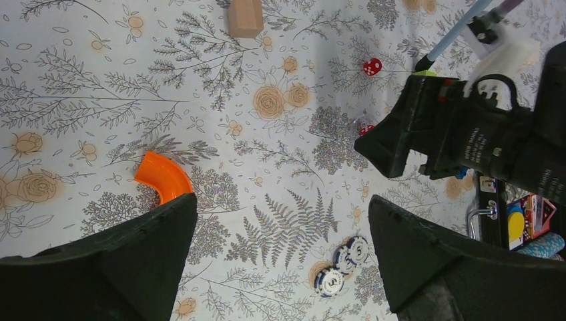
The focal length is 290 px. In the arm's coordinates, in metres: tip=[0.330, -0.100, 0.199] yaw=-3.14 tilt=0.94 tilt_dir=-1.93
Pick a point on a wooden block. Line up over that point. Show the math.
Wooden block: at (242, 27)
Spot straight below the gripper: (209, 177)
Gap right in the image ≈ 0.027 m
Gap up in the image ≈ 0.157 m
Image right, in the arm's axes = (cos(yaw), sin(yaw)) = (cos(-3.14), sin(-3.14)) = (-1.000, -0.002)
Image up, in the arm's axes = (-sin(yaw), cos(yaw)) = (0.002, -1.000)
Move = gap right * image right + gap up * image up = 0.027 * (-1.000, -0.002) + 0.157 * (0.002, -1.000) = (-0.027, -0.157) m
Goal = tip + move = (0.330, -0.100) + (-0.027, -0.157) = (0.303, -0.257) m
Distance to move = sqrt((-0.027)^2 + (-0.157)^2) = 0.159 m
Lined up already (within 0.02 m)? 0.159 >= 0.02, so no
